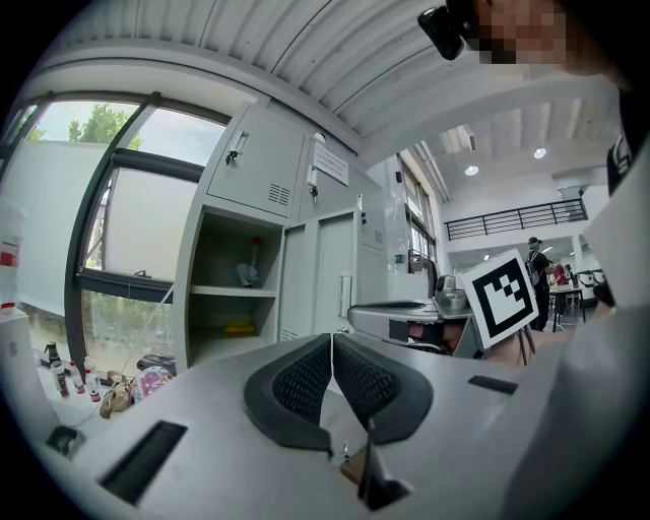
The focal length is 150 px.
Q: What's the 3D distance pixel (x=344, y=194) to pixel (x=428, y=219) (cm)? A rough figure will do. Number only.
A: 561
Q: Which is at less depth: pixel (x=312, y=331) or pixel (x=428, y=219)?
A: pixel (x=312, y=331)
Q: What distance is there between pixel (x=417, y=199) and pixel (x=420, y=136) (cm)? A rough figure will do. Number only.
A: 391
